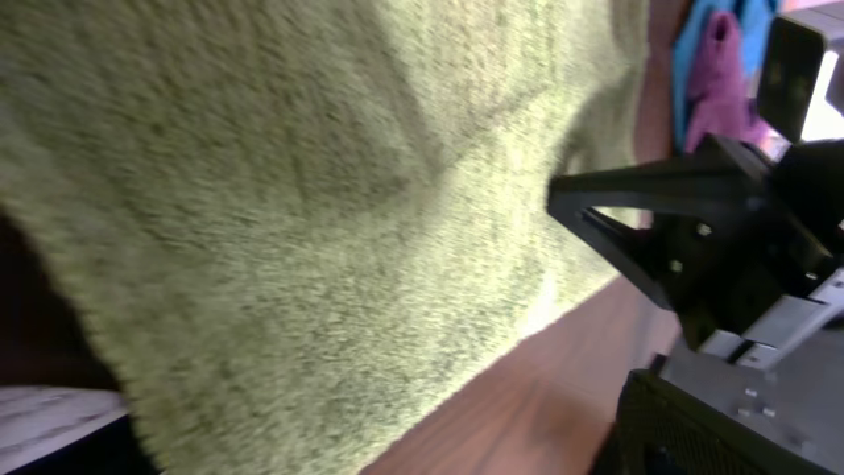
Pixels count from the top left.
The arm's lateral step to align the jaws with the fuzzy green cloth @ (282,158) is 3.0 cm to the left.
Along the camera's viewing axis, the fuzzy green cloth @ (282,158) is 9.4 cm out.
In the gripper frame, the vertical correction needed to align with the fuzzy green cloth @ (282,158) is 4.7 cm up.
